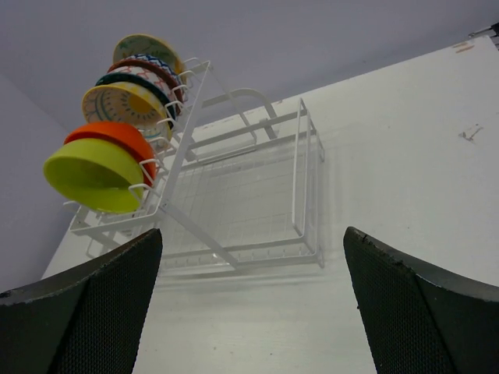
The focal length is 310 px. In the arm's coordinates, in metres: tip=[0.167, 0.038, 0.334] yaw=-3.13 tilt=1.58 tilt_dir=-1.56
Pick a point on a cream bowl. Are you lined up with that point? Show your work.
Cream bowl: at (121, 105)
Going straight down, the gripper lands at: (374, 360)
Error right in the image ≈ -0.236 m
Error up in the image ≈ 0.302 m
Image right, in the arm's axes = (cos(yaw), sin(yaw)) = (cos(-3.13), sin(-3.13)) = (-1.000, -0.012)
Image up, in the arm's axes = (-sin(yaw), cos(yaw)) = (0.012, -1.000)
Move = error right * image right + error up * image up = -0.236 * (-1.000, -0.012) + 0.302 * (0.012, -1.000) = (0.240, -0.299) m
Goal = tip + move = (0.167, 0.038) + (0.240, -0.299) = (0.407, -0.261) m
Length of the move = sqrt(0.240^2 + (-0.299)^2) = 0.383 m
Lined up (within 0.02 m)? 0.383 >= 0.02, so no
